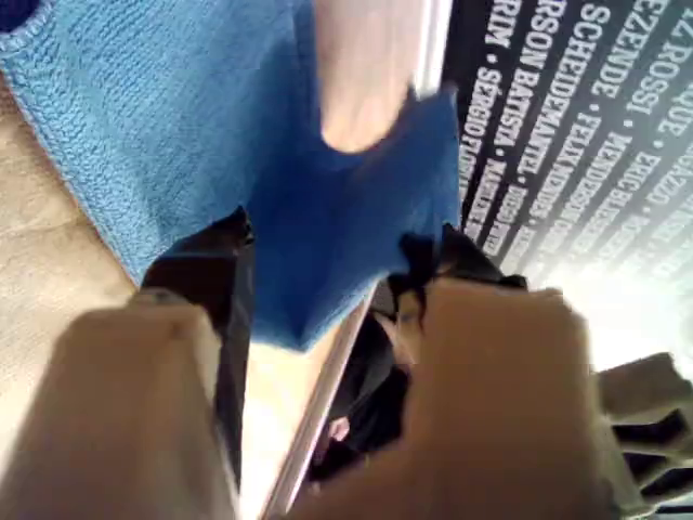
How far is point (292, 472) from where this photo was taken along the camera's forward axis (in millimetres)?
606
